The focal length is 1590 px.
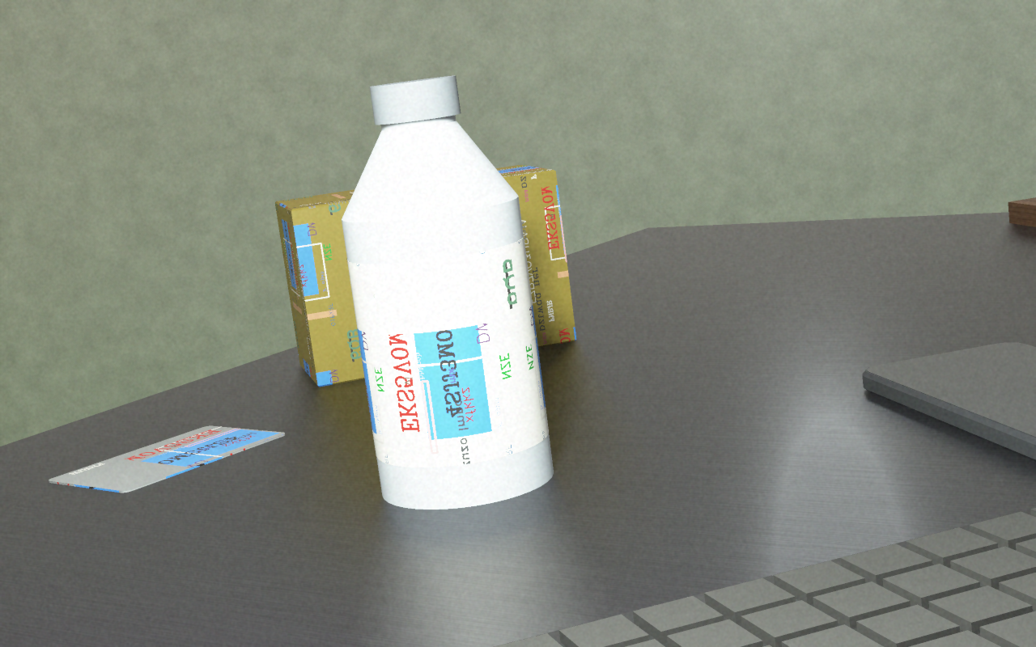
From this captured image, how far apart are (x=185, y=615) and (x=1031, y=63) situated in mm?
3314

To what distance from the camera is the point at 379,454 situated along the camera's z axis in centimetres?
55.8

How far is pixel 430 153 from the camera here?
0.53 metres

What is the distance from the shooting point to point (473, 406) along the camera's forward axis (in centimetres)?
53.5

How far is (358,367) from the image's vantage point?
77.8cm

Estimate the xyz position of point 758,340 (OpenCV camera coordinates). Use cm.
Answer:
(11.4, 0.8, 75.2)

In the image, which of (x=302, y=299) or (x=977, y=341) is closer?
(x=977, y=341)

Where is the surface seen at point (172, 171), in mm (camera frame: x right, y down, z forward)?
(-846, -374, 3888)

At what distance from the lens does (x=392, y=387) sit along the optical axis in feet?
1.77

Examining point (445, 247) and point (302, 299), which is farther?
point (302, 299)

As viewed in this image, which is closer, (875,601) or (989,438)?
(875,601)

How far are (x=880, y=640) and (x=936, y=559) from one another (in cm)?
5.1

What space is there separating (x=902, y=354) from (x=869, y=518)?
0.22 metres

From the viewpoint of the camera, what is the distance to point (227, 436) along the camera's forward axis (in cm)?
69.0

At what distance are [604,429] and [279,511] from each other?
134 mm

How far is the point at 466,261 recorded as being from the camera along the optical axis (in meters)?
0.53

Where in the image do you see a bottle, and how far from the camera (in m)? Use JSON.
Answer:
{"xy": [443, 310], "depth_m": 0.529}

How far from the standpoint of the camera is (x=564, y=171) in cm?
371.3
